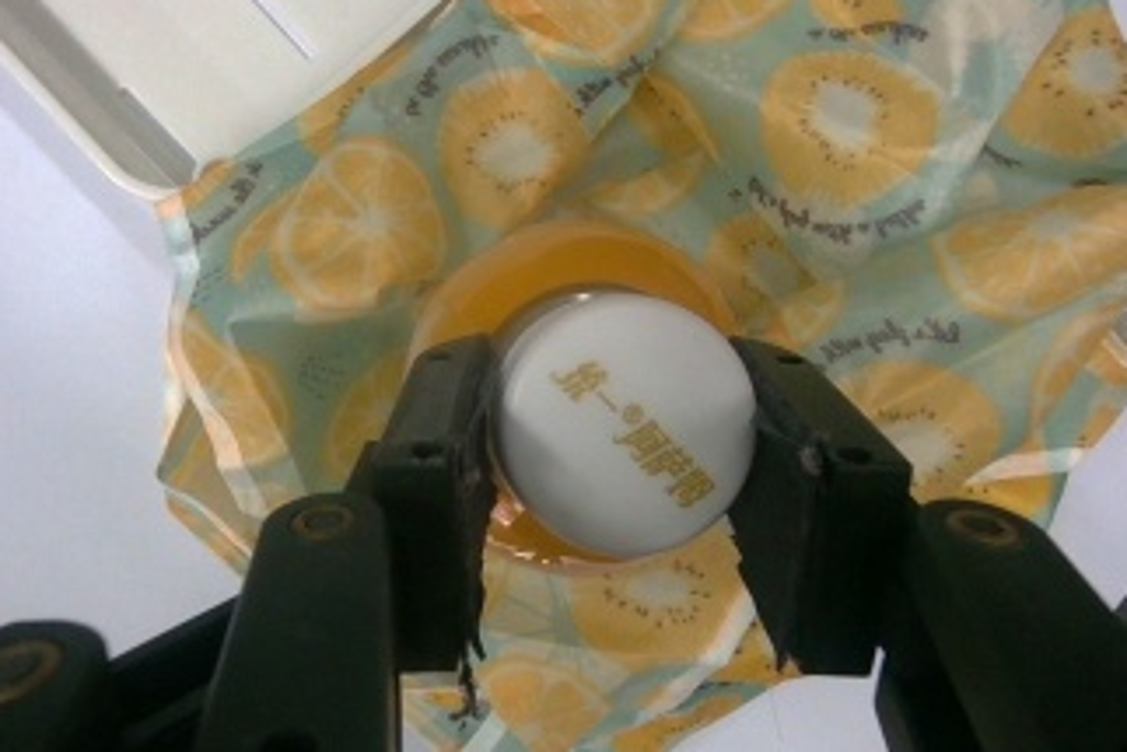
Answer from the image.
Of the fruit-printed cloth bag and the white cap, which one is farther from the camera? The more distant is the fruit-printed cloth bag.
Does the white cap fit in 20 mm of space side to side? no
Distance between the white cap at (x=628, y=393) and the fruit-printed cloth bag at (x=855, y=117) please 154 mm or so.
